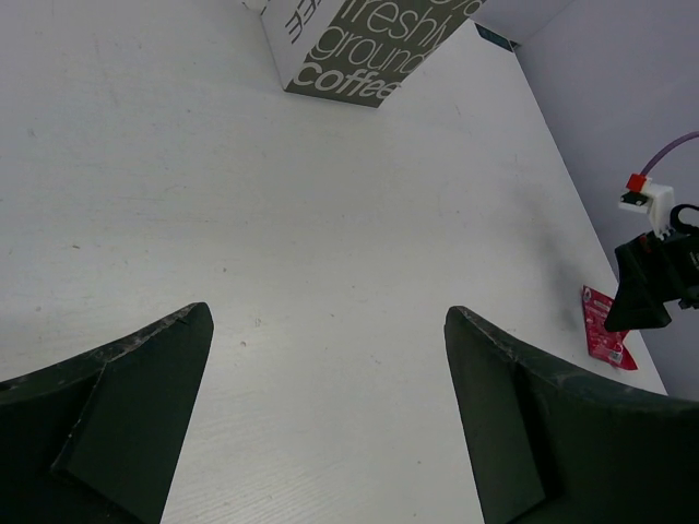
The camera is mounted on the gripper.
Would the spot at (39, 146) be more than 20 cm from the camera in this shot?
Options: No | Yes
Yes

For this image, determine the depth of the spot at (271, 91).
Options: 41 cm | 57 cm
41 cm

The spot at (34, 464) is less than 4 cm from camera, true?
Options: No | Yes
No

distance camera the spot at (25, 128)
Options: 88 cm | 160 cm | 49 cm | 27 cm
27 cm

